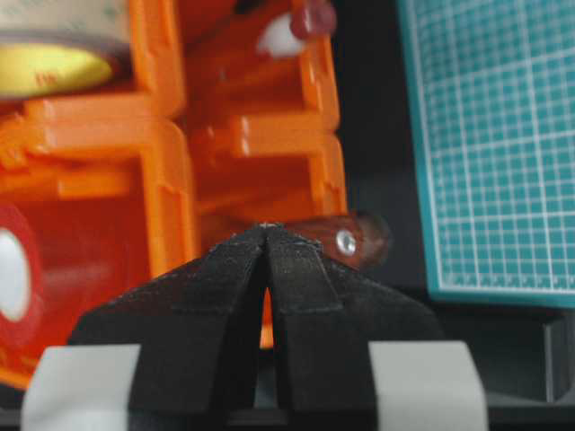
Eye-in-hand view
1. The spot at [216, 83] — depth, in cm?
Looks like 38.8 centimetres.
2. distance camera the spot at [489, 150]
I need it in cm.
The spot at [489, 150] sits about 39.3 centimetres away.
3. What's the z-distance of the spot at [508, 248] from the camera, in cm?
Estimated at 38.6 centimetres.
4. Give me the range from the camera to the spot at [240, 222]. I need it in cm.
39.6 centimetres, roughly.
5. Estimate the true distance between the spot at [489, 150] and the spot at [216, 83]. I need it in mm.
Looks like 192 millimetres.
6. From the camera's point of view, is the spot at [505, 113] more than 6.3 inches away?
Yes
